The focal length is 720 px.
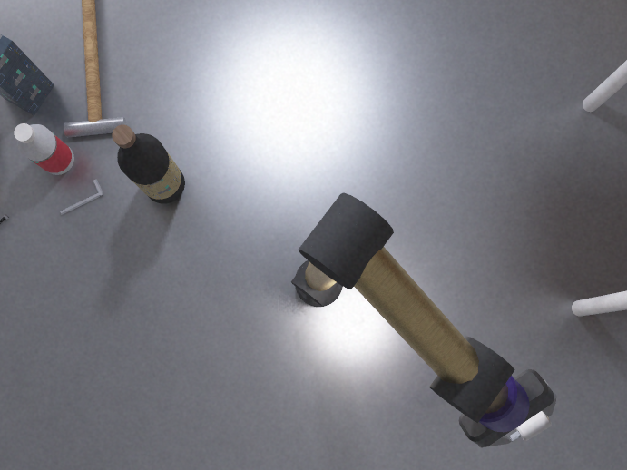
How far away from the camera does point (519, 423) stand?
2.951ft

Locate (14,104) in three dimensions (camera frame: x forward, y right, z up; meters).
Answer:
(1.349, -0.564, 0.245)

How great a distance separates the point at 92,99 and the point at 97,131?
6.1 cm

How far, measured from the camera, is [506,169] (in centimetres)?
133.2

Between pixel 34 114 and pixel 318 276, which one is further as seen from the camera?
pixel 34 114

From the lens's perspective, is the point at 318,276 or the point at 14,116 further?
the point at 14,116

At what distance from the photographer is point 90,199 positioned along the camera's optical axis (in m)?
1.313

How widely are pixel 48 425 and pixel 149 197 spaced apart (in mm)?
435

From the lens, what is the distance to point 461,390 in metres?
0.779

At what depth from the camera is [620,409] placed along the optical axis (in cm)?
126.3

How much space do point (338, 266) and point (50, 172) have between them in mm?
828

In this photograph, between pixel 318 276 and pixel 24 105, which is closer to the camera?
pixel 318 276

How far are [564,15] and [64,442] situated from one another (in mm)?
1205

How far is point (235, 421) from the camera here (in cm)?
125.7

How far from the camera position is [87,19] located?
1.350 meters

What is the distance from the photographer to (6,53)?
116.7 cm

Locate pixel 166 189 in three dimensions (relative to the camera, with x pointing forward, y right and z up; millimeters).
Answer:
(1234, -252, 79)
